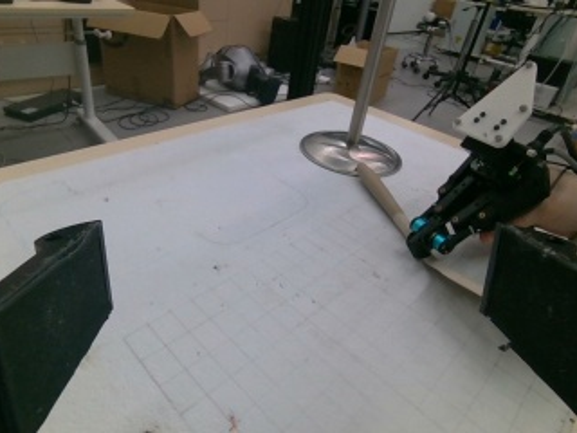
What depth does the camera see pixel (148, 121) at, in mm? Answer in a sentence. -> Measured from the camera, pixel (148, 121) is 2118 mm away.
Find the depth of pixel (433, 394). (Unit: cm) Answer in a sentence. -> From where the picture was taken, pixel (433, 394) is about 27.5 cm away.
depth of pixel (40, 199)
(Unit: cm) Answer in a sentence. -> From the viewpoint of this photo, pixel (40, 199) is 38.6 cm away.
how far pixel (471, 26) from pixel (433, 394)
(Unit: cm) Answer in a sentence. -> The distance separating pixel (471, 26) and pixel (433, 394) is roughly 358.4 cm.
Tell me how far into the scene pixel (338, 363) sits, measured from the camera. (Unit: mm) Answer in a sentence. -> Relative to the camera, pixel (338, 363) sits at a depth of 282 mm.
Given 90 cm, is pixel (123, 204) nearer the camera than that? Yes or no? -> yes
